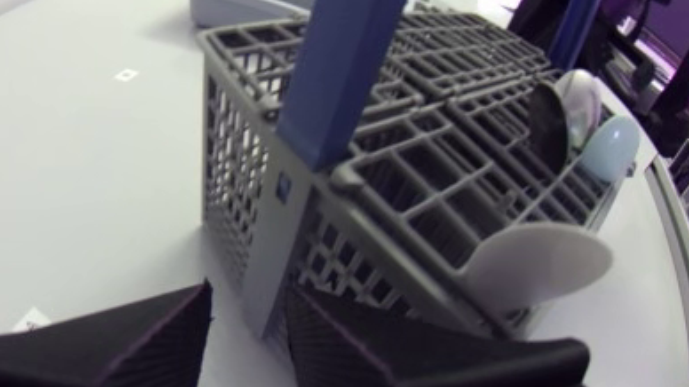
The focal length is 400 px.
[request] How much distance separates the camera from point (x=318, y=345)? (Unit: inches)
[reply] 3.0in
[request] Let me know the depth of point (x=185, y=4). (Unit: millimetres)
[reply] 422mm
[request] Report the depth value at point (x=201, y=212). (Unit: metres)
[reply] 0.222m
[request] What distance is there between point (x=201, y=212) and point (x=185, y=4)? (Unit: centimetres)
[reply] 33.1cm
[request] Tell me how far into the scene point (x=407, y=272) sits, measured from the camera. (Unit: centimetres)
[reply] 9.7cm
